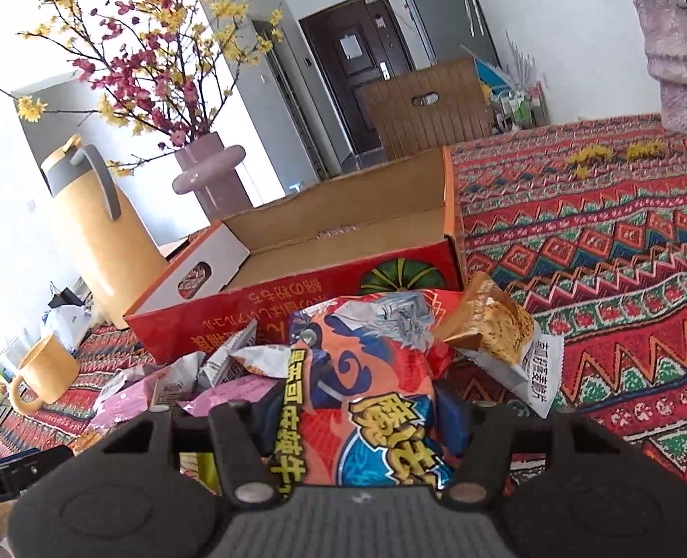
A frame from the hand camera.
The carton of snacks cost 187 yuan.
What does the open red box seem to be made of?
It seems to be made of cardboard.

how far apart the point at [453, 228] and the orange snack bag @ [362, 388]
(Unit: millimeters)
approx. 127 millimetres

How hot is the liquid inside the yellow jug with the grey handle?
I can't tell from the photo whether the jug has any liquid in it or how hot it would be.

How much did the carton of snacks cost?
187 yuan

Which is the more faraway one, the point at [667, 205] or the orange snack bag @ [362, 388]?
the point at [667, 205]

How far are the point at [155, 324] and the point at [479, 3] from each other? (Unit: millimeters)
approx. 3100 millimetres

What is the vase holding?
Branches with pink and yellow flowers

